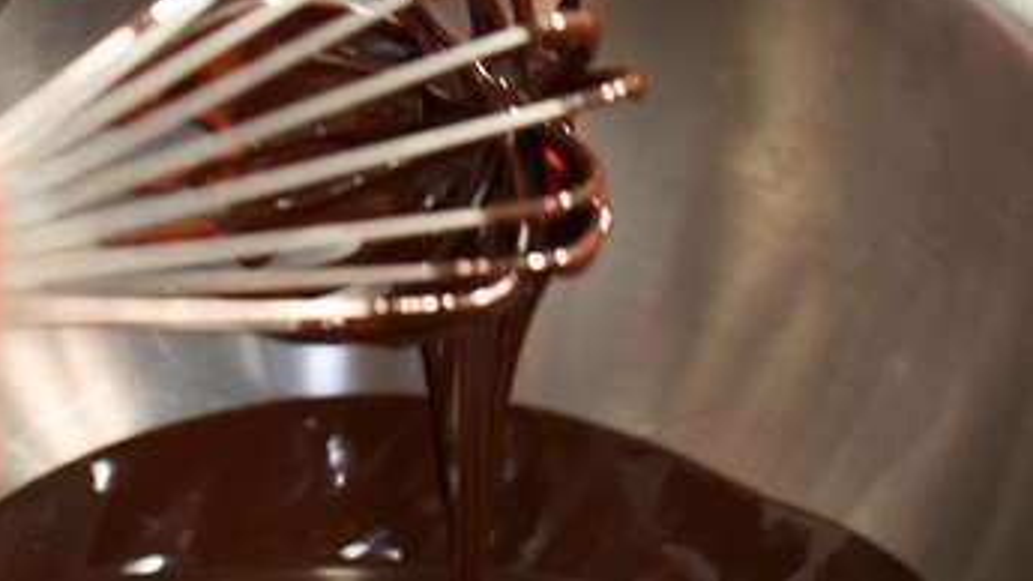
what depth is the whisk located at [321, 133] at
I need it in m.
roughly 0.796 m
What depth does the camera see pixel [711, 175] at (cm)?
roughly 86.9 cm
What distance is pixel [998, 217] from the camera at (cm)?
roughly 80.2 cm
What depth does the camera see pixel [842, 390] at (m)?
roughly 0.833 m
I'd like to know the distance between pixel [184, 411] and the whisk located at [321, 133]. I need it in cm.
roughly 9.9 cm
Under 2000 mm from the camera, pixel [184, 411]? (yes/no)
yes
